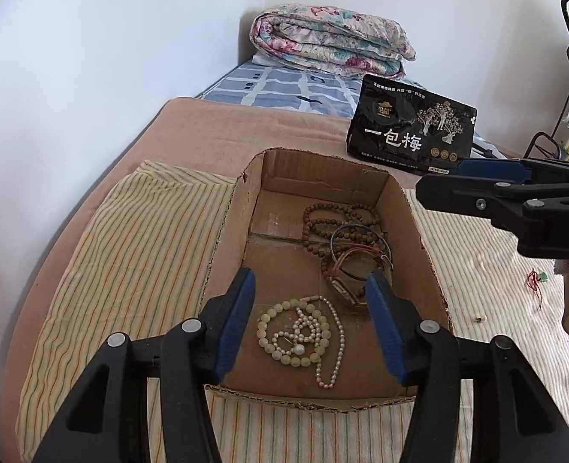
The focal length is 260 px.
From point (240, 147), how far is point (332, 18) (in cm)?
85.9

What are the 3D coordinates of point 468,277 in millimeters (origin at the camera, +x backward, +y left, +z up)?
(-269, -226, -63)

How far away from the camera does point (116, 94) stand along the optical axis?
322 mm

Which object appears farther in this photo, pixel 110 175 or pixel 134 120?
pixel 134 120

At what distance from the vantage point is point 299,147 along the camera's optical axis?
449mm

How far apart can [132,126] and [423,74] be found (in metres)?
1.714

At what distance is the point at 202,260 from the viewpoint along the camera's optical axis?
0.253 metres

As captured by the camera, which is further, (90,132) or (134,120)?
(134,120)

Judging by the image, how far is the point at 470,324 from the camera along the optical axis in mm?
223

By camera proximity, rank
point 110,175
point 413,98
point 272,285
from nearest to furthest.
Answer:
point 272,285, point 110,175, point 413,98

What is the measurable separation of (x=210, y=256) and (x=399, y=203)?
21.0 centimetres

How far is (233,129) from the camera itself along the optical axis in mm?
467

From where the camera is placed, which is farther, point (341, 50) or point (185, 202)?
point (341, 50)

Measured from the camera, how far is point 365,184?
0.316 meters

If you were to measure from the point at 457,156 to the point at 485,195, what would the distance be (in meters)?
0.404

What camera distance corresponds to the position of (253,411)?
16.5cm

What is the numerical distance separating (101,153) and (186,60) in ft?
1.190

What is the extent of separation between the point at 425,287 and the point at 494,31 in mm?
2023

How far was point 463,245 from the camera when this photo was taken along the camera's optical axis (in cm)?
30.9

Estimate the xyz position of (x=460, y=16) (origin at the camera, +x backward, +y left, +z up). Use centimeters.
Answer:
(-96.6, -109.0, 134.2)

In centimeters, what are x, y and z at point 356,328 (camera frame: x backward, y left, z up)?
(-21.8, -6.2, -8.7)

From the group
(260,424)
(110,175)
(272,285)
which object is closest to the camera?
(260,424)

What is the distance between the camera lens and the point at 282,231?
288 millimetres
